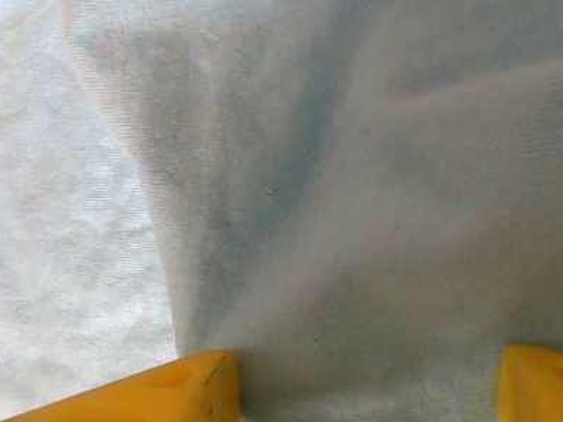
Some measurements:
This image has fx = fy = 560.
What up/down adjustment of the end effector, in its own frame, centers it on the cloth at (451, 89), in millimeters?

up 43mm

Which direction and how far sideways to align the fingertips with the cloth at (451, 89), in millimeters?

right 13mm

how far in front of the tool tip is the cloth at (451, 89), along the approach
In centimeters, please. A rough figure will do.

about 2cm

